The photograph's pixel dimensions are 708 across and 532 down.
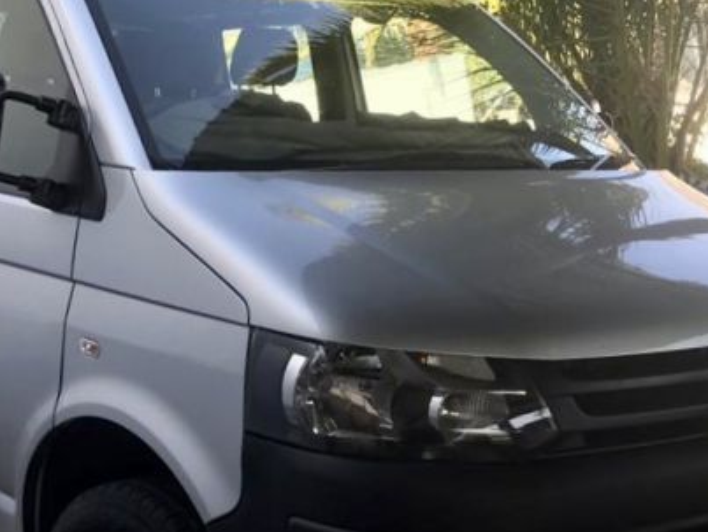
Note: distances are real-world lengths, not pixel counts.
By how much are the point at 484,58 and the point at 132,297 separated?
1598 mm

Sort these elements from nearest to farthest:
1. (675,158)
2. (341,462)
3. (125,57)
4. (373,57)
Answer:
(341,462)
(125,57)
(373,57)
(675,158)

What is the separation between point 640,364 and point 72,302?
127cm

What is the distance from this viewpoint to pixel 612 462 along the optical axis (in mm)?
2587

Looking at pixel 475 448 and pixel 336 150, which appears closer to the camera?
pixel 475 448

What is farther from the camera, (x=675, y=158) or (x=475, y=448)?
(x=675, y=158)

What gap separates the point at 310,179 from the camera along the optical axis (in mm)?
3089

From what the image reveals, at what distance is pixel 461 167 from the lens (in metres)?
3.40

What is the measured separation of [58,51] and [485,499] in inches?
64.5

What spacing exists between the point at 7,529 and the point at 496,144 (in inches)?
63.4

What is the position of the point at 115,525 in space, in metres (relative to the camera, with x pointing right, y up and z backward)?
(-0.51, -0.56, -2.84)

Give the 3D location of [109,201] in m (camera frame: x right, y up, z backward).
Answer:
(-0.56, 0.15, -3.03)

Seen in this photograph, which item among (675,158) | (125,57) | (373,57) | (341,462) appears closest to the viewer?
(341,462)

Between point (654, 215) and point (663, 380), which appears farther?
point (654, 215)

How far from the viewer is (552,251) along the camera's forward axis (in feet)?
9.52

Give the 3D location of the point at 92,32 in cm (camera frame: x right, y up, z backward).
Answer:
(-65, 58, -329)

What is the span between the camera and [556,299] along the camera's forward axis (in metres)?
2.69

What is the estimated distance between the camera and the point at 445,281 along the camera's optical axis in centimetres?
267

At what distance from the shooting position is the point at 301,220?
283 cm

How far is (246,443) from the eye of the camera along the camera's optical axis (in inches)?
101

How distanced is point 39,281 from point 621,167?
63.2 inches

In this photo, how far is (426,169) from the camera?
3.34m

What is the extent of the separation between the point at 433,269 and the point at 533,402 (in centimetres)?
34
